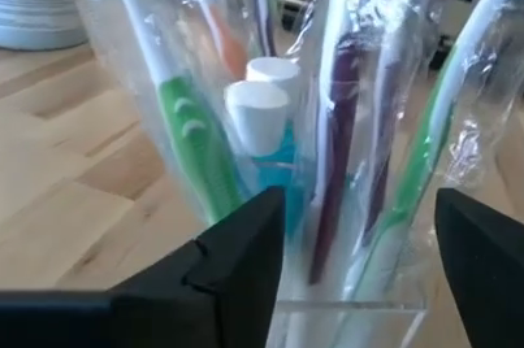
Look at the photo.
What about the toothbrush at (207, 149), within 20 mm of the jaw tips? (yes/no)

No.

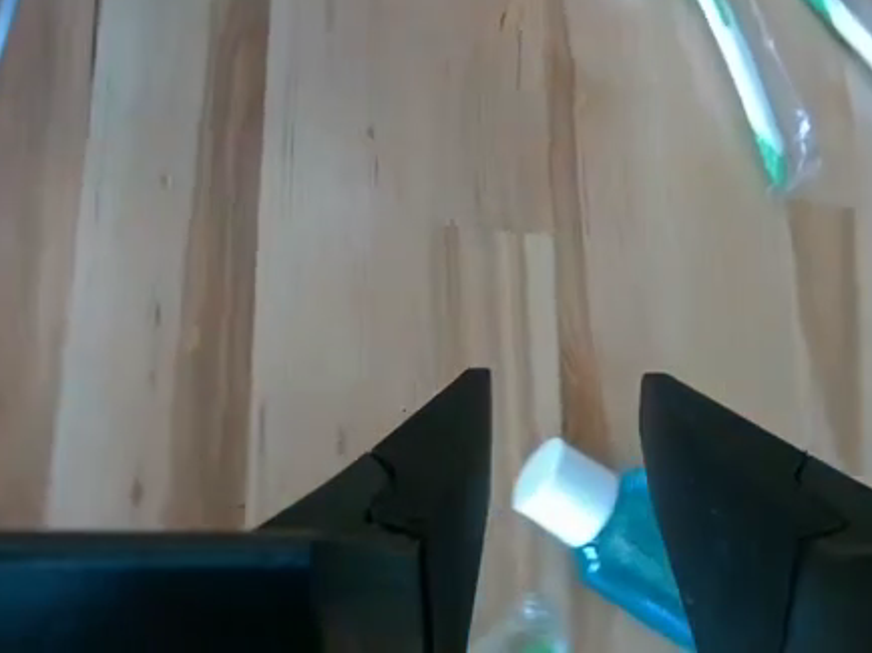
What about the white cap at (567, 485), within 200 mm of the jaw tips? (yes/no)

Yes.

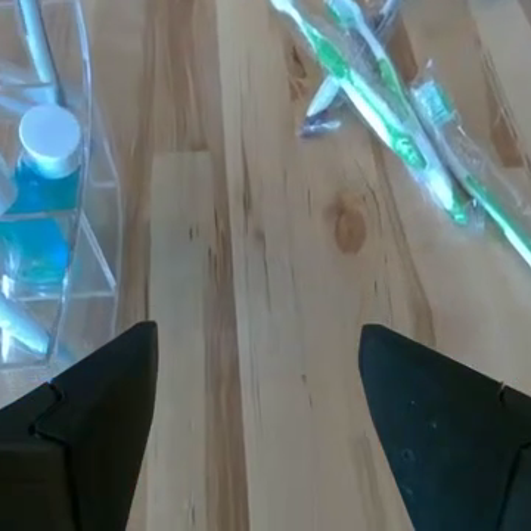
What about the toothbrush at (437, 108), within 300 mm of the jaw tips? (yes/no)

Yes.

